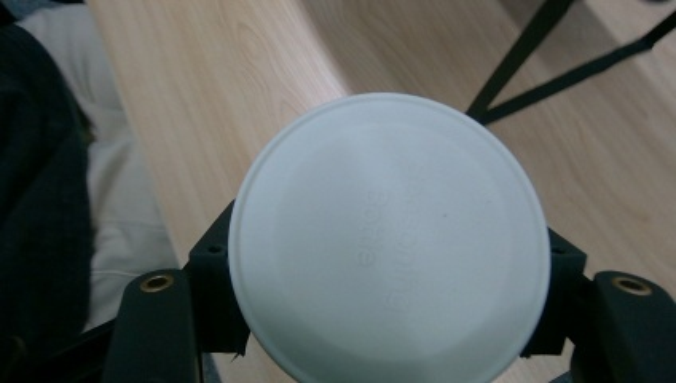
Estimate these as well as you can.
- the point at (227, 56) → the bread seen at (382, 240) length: No bread in view.
